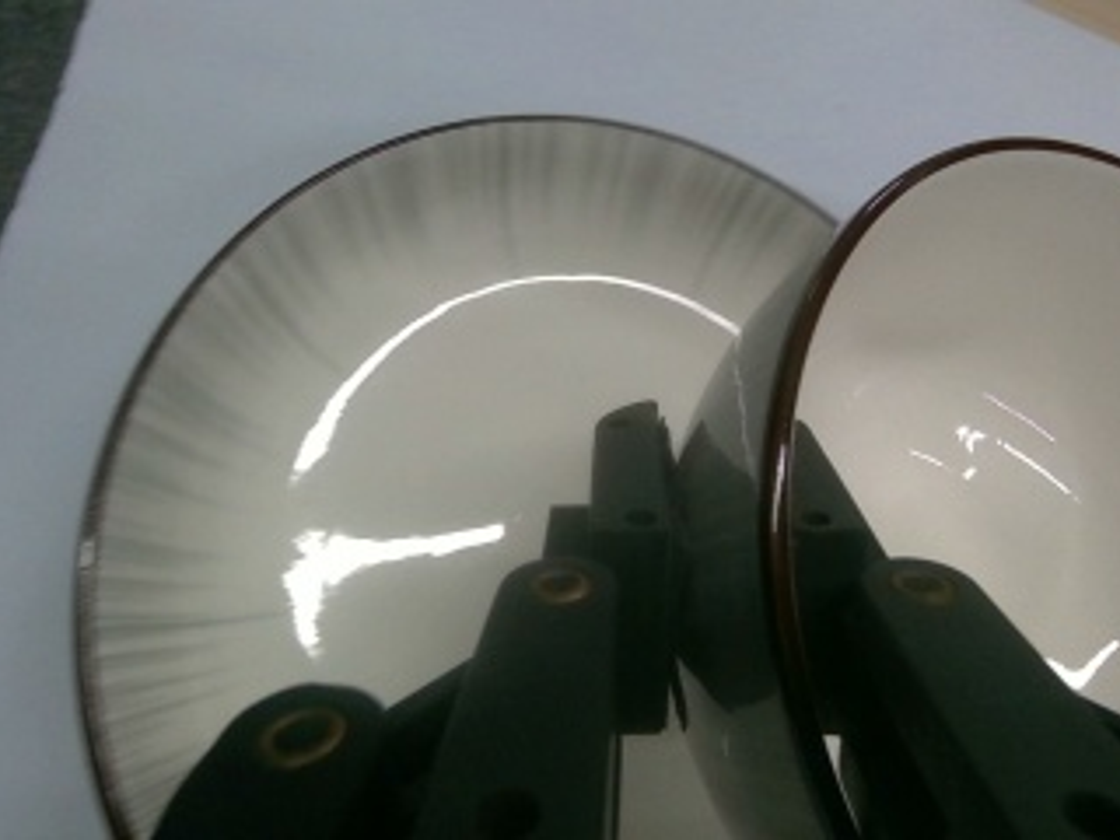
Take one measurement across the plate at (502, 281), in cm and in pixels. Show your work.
Real span ≈ 14.6 cm
Opposite edges: (89, 729), (643, 130)
Span in pixels = √((643 − 89)² + (729 − 130)²) = 816 px
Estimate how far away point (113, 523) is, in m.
0.107
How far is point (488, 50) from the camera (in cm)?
20.2
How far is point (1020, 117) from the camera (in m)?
0.288
